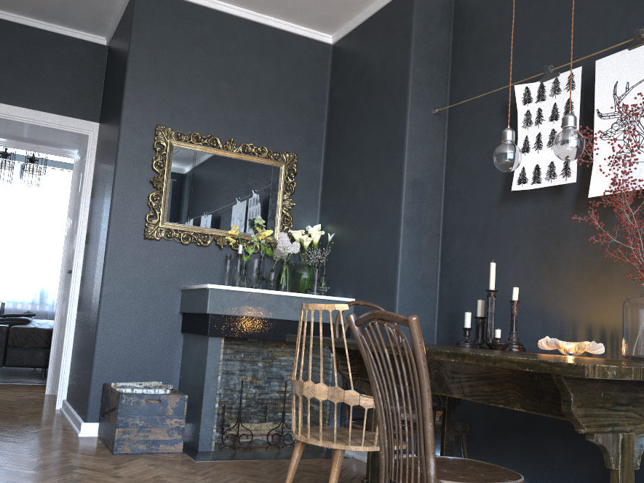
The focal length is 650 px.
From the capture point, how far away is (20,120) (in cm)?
500

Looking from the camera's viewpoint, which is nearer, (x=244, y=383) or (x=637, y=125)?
(x=637, y=125)

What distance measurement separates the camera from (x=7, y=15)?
16.5 ft

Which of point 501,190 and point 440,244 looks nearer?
point 501,190

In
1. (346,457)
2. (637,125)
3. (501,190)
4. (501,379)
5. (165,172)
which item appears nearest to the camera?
(501,379)

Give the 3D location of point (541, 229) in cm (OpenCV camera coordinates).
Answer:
(110, -6, 325)

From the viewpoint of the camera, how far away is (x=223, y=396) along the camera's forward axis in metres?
4.34

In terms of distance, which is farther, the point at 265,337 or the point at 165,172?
the point at 165,172

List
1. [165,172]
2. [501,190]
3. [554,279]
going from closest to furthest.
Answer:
[554,279] < [501,190] < [165,172]

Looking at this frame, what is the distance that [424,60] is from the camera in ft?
13.2

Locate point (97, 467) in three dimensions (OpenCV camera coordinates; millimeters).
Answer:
(-1110, 1115, 3170)

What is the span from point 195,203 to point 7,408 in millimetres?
2151

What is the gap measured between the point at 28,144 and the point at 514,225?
449 cm

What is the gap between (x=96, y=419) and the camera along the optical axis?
4.00 m

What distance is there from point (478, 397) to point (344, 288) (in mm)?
2343

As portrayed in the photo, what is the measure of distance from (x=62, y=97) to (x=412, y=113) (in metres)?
2.91

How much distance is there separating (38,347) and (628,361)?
5.96 metres

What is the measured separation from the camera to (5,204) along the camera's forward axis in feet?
29.5

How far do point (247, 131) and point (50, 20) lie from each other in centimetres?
191

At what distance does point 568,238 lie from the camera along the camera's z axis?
309cm

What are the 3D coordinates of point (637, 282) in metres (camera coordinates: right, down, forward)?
(1.33, 0.17, 2.73)

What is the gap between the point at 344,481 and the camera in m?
3.25

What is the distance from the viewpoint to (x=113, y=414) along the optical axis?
142 inches
